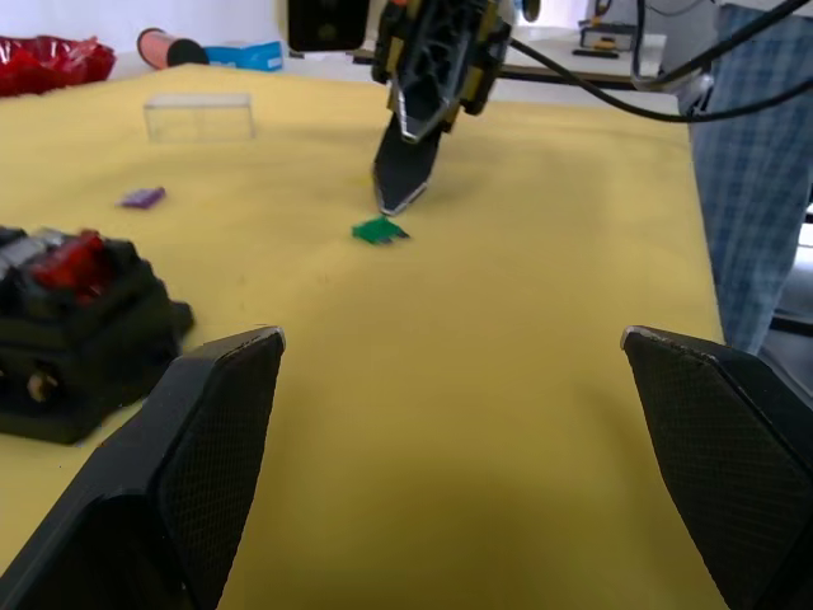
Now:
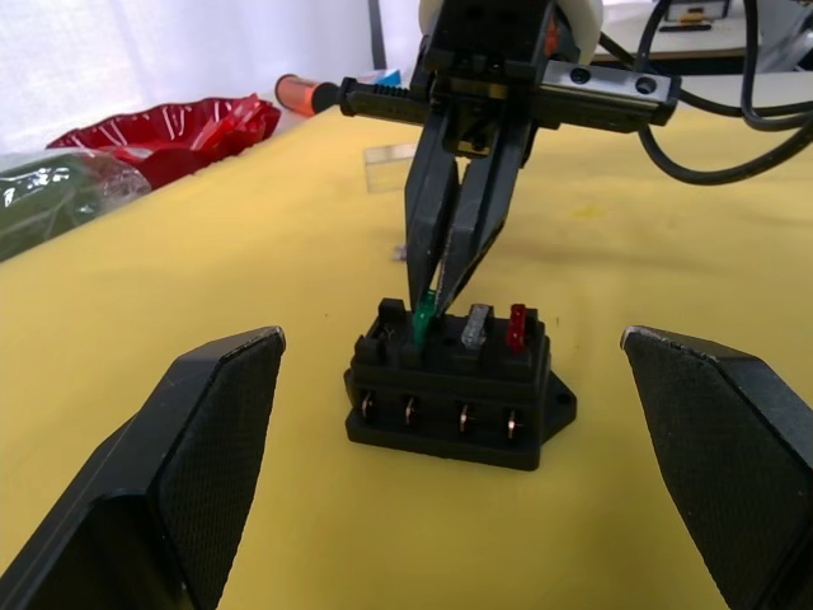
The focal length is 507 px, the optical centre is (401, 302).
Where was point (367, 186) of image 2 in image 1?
[149, 135]
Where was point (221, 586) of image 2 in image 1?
on the gripper
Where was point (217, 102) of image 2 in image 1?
[55, 41]
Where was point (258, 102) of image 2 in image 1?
[95, 45]
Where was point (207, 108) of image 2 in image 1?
[42, 46]
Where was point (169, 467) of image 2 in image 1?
on the gripper
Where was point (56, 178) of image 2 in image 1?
out of view
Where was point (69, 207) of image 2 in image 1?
out of view
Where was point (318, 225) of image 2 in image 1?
[59, 166]
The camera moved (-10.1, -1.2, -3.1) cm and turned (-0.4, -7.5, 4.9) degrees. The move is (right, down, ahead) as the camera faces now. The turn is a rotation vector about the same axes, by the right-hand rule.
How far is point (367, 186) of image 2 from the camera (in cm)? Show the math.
In image 1: (149, 135)
Lens distortion: small
Without the rotation = (149, 135) rotated by (0.4, 7.5, -4.9) degrees = (214, 159)
Disparity in x = 214 - 367 = -153 px
Pixels from centre = 214 - 401 = -187 px
Depth = (focal length * move right - pixels from centre * move ahead) / disparity = (507 * (-10.1) - (-187) * (-3.1)) / (-153) = (-5120.7 - 579.7) / (-153) = -5700.4 / (-153) = 37.3 cm
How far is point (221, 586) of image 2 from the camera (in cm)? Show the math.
In image 1: it moves with the camera, so can't triangulate
Estimated depth ~ 7.1 cm
